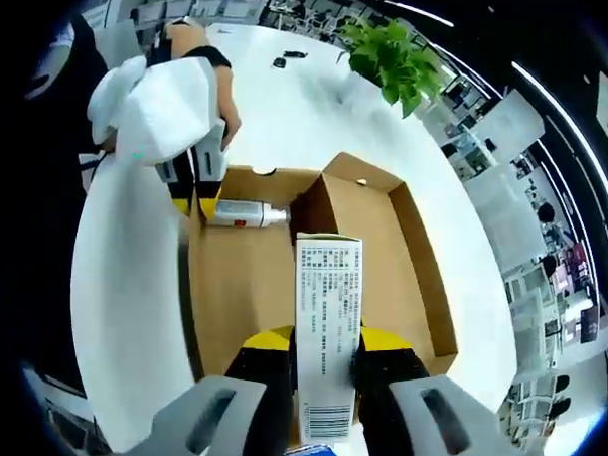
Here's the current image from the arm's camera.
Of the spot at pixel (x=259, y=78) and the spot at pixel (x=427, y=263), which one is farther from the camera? Farther: the spot at pixel (x=259, y=78)
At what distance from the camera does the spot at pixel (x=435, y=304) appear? About 25.5cm.
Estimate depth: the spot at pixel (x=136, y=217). Its depth is about 23.6cm.
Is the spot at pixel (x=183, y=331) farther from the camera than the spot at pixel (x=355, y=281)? yep
